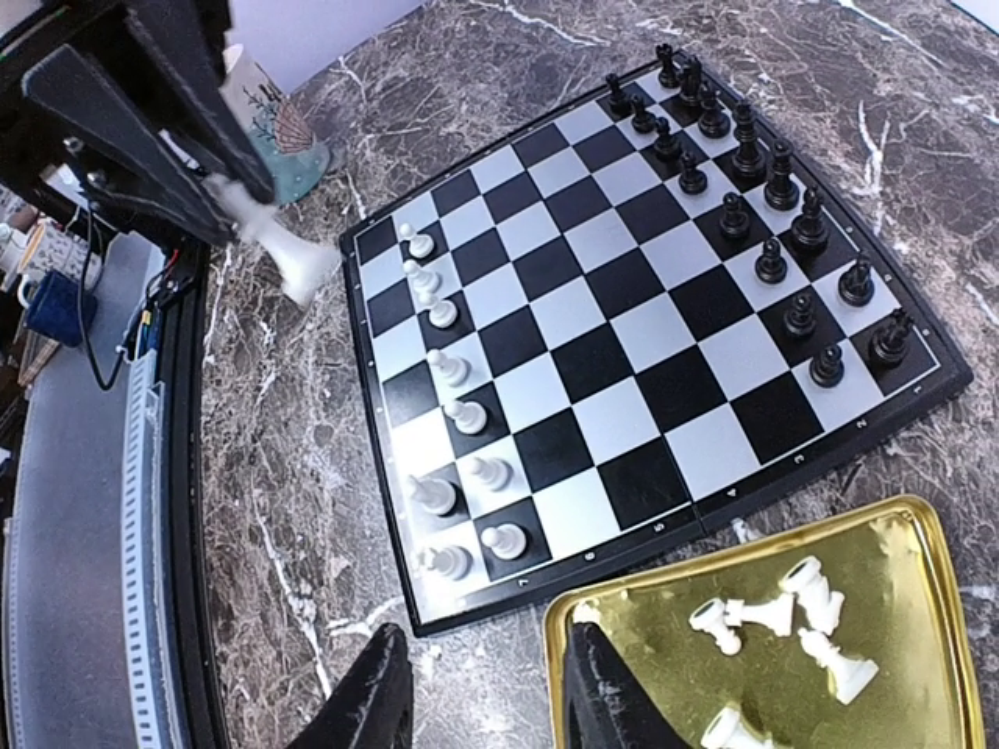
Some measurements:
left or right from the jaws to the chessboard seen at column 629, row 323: right
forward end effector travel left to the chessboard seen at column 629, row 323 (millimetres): 172
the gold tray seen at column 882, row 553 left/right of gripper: right
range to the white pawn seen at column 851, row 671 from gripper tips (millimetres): 159
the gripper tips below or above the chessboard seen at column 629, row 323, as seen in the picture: below
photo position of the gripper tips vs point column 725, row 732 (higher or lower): higher
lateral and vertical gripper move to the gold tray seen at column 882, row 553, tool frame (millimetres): 164 right / 53 down
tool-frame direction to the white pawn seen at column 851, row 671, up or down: down
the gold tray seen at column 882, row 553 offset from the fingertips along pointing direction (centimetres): 6
